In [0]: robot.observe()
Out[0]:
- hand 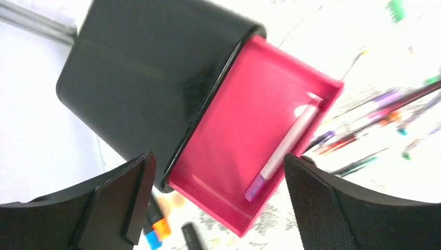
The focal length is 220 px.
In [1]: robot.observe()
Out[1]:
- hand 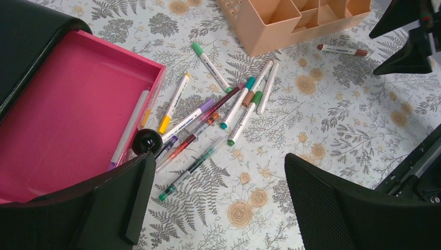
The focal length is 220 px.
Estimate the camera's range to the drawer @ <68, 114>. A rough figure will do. 0.23 m.
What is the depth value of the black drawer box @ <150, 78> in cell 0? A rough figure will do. 0.22 m.
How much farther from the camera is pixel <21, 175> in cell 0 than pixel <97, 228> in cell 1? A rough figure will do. 0.30 m.
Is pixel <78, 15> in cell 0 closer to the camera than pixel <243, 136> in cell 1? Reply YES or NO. NO.
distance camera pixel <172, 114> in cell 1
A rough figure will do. 0.39 m.
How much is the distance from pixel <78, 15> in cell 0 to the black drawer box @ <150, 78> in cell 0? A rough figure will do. 0.46 m.
